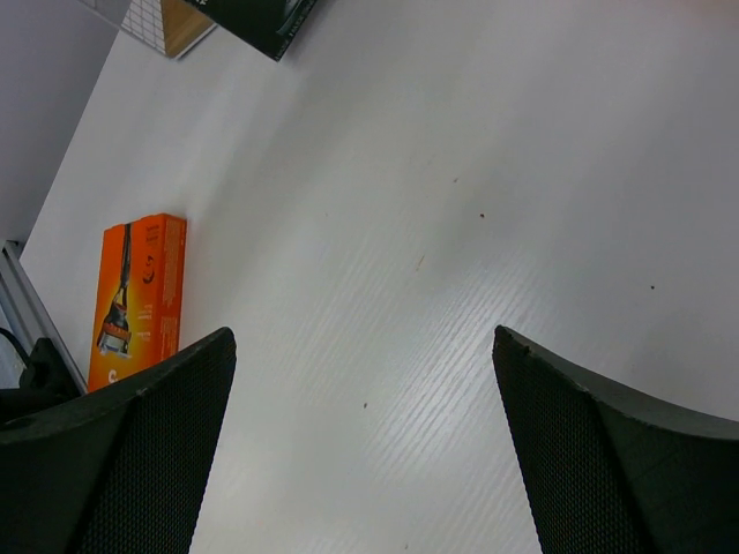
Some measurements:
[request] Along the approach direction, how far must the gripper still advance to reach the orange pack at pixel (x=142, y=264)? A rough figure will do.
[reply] 8 in
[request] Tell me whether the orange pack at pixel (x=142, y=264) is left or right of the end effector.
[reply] left
